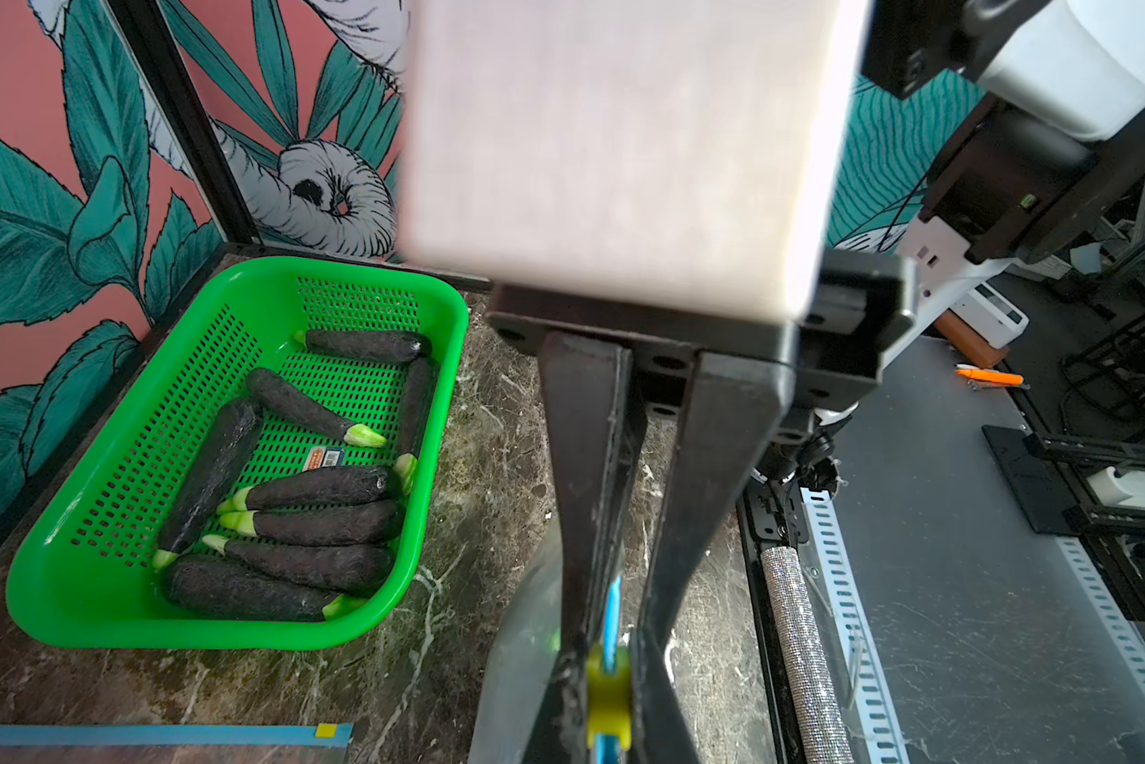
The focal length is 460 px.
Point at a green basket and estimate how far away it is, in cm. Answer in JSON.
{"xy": [84, 597], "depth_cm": 34.7}
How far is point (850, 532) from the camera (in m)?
0.571
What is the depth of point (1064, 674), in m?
0.518
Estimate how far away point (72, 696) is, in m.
0.356
